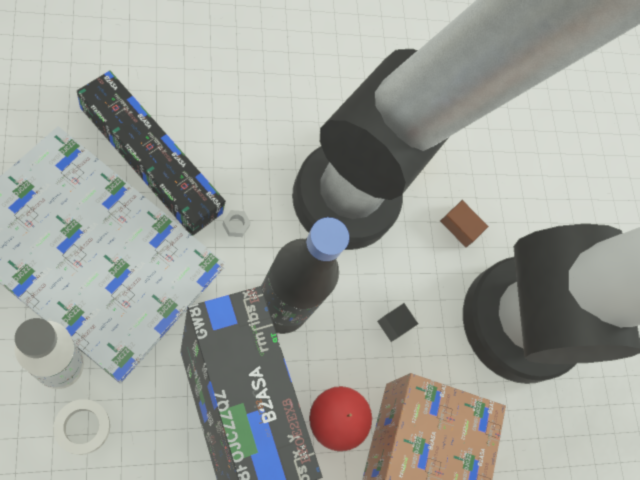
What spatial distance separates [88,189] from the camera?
730 mm

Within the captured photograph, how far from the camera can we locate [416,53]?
547 millimetres

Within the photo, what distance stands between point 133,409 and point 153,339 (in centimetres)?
7.0

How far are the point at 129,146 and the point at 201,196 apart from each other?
0.092 meters

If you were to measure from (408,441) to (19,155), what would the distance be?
1.628 feet

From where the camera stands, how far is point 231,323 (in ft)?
1.746

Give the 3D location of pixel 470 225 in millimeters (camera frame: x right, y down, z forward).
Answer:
(173, -17, 808)

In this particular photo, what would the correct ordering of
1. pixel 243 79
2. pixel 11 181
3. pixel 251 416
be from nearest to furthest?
pixel 251 416 < pixel 11 181 < pixel 243 79

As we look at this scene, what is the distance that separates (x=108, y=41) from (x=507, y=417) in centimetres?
61.8

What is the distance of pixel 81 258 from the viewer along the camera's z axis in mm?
706

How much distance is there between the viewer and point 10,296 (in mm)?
698

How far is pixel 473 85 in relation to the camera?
0.482 metres

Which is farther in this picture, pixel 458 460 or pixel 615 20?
pixel 458 460

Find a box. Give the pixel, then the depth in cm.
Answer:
(245, 391), 51.8 cm

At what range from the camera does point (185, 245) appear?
0.733 m

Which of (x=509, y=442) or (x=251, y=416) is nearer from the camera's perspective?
(x=251, y=416)

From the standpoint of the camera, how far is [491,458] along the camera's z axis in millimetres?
665

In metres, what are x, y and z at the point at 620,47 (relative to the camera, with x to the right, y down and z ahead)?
(0.417, -0.267, 0.975)
